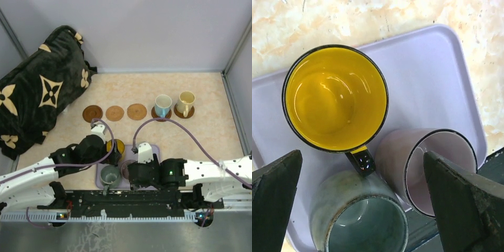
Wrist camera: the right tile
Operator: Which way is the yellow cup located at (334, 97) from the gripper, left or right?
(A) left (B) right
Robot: (A) left
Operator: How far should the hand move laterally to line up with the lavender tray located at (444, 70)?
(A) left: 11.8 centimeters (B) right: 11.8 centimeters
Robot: (B) right: 11.8 centimeters
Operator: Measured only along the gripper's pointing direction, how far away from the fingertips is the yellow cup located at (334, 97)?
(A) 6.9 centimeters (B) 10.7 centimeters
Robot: (B) 10.7 centimeters
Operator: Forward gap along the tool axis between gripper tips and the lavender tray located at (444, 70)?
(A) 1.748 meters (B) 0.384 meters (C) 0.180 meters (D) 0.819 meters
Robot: (C) 0.180 meters
